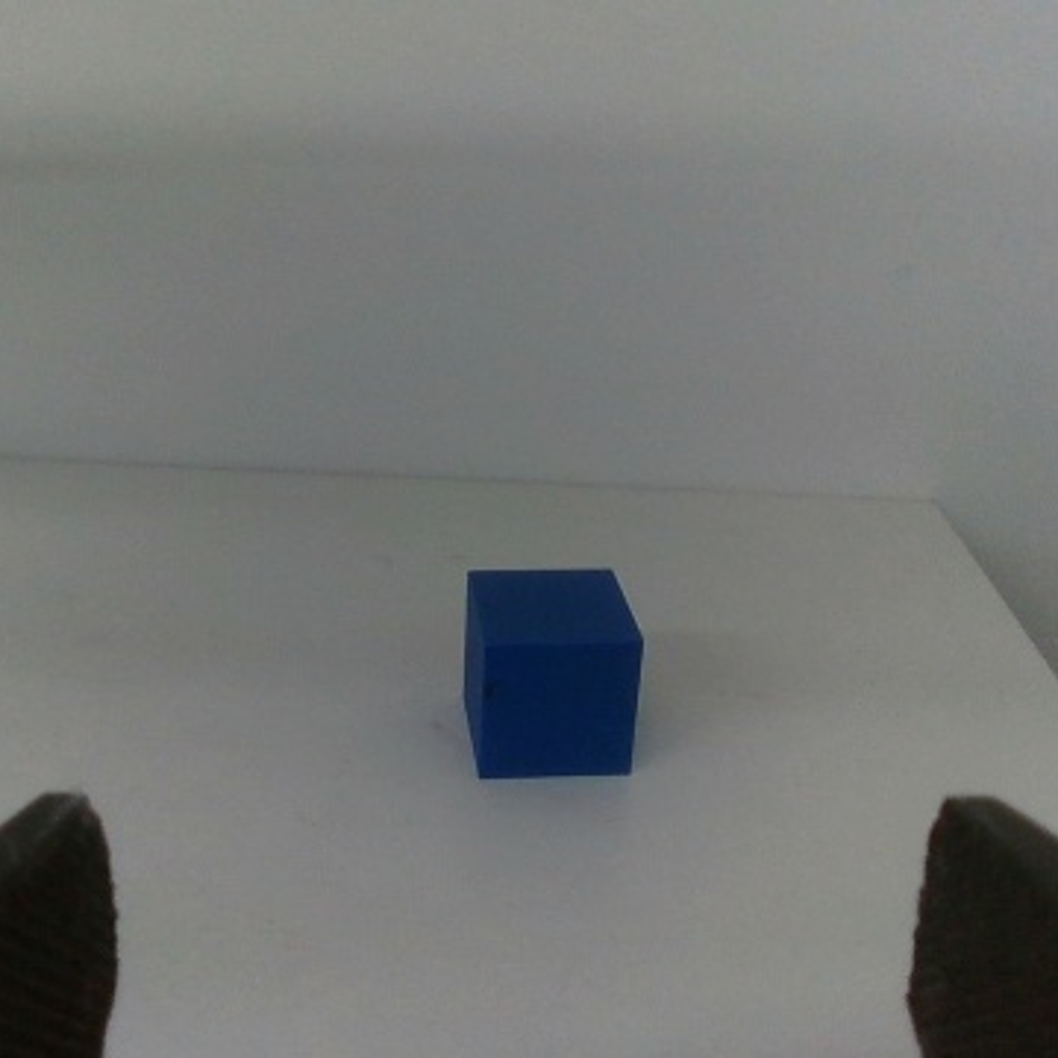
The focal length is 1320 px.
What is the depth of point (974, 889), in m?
0.11
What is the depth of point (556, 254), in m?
0.62
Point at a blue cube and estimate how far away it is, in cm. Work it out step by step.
Position in the image: (553, 636)
Edge pixels: (553, 571), (553, 774)
Size in pixels = 774 - 571 = 203 px
Physical size: about 6.7 cm
Distance = focal length * physical size / size in pixels = 1320 * 6.7 / 203 = 43.6 cm
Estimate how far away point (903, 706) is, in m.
0.48
